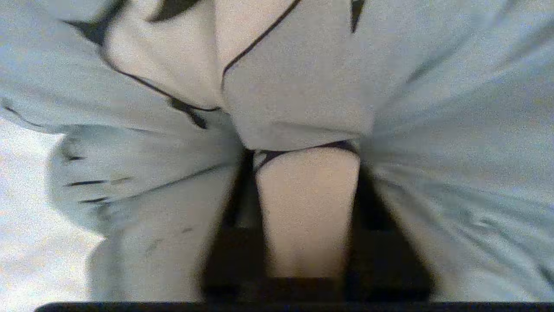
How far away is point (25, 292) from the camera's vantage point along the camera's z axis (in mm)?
217

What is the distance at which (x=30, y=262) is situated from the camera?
8.73 inches

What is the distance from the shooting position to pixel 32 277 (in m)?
0.22

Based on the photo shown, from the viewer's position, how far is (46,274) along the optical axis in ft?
0.72

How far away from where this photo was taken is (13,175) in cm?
23.0

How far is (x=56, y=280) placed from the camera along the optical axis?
221 mm

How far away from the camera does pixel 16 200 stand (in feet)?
0.76

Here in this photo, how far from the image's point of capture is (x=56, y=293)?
219 millimetres
